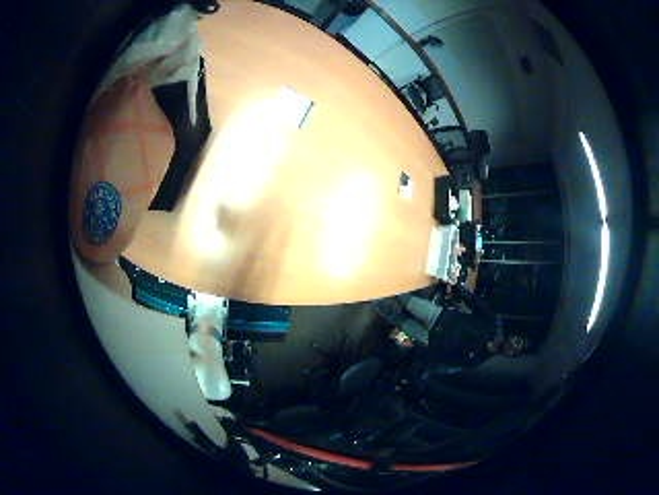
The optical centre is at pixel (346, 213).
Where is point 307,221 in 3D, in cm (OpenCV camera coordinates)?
(-14.6, 3.6, 53.6)

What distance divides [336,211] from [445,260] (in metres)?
0.93

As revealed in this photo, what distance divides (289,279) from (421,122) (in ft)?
10.57

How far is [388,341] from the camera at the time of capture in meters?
1.77

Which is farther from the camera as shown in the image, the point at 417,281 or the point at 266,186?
the point at 417,281

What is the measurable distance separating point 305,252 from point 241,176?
32.8cm

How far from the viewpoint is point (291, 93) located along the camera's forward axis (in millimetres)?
491

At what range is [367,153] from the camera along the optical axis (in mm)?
735

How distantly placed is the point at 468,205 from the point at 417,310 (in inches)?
44.09

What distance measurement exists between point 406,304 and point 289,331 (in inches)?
42.62

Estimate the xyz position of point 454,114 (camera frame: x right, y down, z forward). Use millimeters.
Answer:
(1971, -1817, 2226)

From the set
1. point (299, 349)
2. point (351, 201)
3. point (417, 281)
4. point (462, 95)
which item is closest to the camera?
point (351, 201)

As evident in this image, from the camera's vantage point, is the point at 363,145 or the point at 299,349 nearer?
the point at 363,145

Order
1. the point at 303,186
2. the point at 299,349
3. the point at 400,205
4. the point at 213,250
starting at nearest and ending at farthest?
the point at 213,250, the point at 303,186, the point at 400,205, the point at 299,349

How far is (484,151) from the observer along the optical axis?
1.13m

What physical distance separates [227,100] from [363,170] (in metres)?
0.62

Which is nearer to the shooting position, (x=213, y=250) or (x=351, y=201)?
(x=213, y=250)

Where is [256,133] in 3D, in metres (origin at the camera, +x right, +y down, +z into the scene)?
(-0.303, -0.256, 0.423)

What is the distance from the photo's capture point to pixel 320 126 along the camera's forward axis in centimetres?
57.4

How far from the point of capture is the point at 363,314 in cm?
166.4

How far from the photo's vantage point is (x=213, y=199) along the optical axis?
1.143 feet

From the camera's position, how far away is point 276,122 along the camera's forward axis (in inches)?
18.33

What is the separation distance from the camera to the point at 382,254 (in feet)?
2.55
